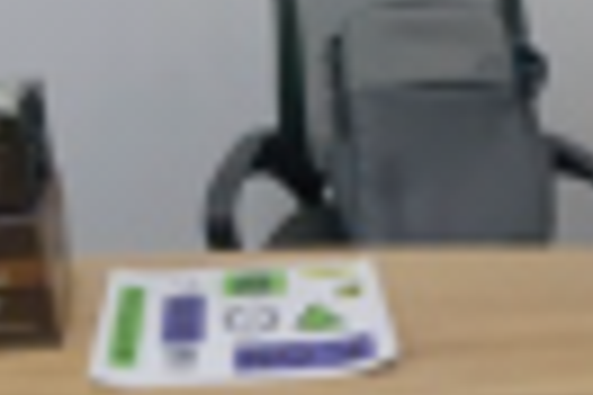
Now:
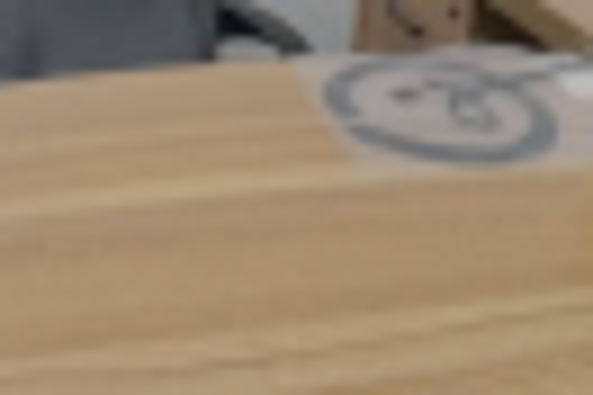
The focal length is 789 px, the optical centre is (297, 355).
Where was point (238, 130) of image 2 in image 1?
out of view
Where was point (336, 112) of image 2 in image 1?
out of view
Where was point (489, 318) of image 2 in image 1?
out of view
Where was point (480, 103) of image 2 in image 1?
out of view
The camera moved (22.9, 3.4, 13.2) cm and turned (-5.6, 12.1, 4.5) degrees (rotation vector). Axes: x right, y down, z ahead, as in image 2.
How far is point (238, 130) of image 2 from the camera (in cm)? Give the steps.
Match in image 1: out of view, so can't triangulate
Estimated depth ~ 45.8 cm
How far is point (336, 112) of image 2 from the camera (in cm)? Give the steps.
Match in image 1: out of view, so can't triangulate
Estimated depth ~ 48.3 cm
